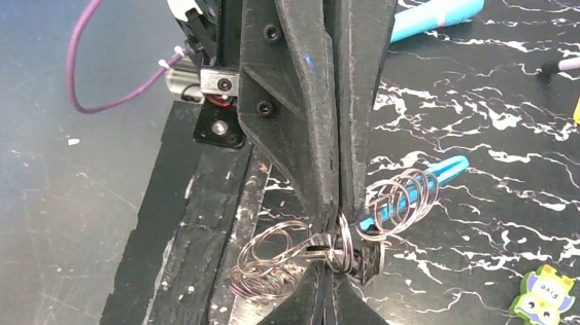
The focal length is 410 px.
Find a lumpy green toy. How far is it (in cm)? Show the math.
Location: (543, 298)
Opposite edges: (526, 324), (558, 275)
Span in pixels = sqrt((558 - 526)^2 + (324 - 275)^2) = 59 px
Real span ≈ 6.8 cm
Distance = focal length * real span / span in pixels = 410 * 6.8 / 59 = 47.3 cm
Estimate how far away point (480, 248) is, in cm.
48.9
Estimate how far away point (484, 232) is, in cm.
49.5
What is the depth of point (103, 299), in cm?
48.0
